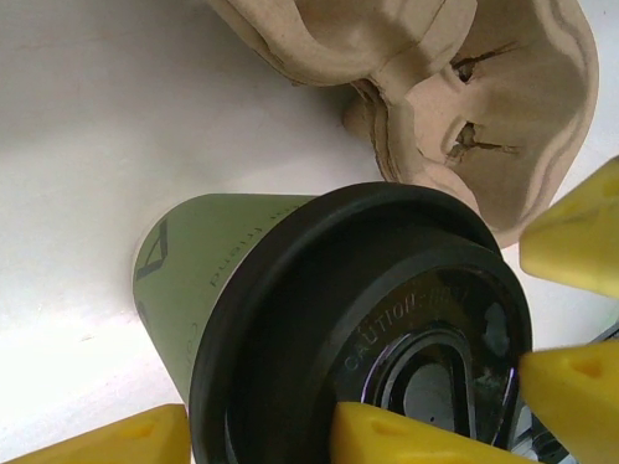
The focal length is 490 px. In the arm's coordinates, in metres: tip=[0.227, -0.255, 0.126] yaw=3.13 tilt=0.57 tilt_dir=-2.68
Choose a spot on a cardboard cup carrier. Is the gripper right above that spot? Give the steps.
Cardboard cup carrier: pixel (413, 26)
Where the gripper would land: (260, 429)
Error right in the image ≈ 0.090 m
Error up in the image ≈ 0.092 m
Image right, in the arm's axes = (cos(yaw), sin(yaw)) = (cos(3.13), sin(3.13)) = (-1.000, 0.012)
Image up, in the arm's axes = (-sin(yaw), cos(yaw)) = (-0.012, -1.000)
Move = error right · image right + error up · image up = 0.090 · (-1.000, 0.012) + 0.092 · (-0.012, -1.000) = (-0.091, -0.091) m
Target = tip + move = (0.227, -0.255) + (-0.091, -0.091) = (0.136, -0.346) m
Length of the move = √((-0.091)² + (-0.091)²) = 0.129 m
Lined up (within 0.02 m)? 0.129 ≥ 0.02, so no
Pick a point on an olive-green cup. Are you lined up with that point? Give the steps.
Olive-green cup: pixel (207, 267)
Where the gripper would land: (260, 429)
Error right in the image ≈ 0.007 m (measured in the arm's xy plane; from this camera angle, the point appears left of the landing spot)
Error up in the image ≈ 0.023 m
Image right, in the arm's axes = (cos(yaw), sin(yaw)) = (cos(3.13), sin(3.13)) = (-1.000, 0.012)
Image up, in the arm's axes = (-sin(yaw), cos(yaw)) = (-0.012, -1.000)
Move = error right · image right + error up · image up = 0.007 · (-1.000, 0.012) + 0.023 · (-0.012, -1.000) = (-0.007, -0.023) m
Target = tip + move = (0.227, -0.255) + (-0.007, -0.023) = (0.220, -0.278) m
Length of the move = √((-0.007)² + (-0.023)²) = 0.024 m
Lined up (within 0.02 m)? 0.024 ≥ 0.02, so no
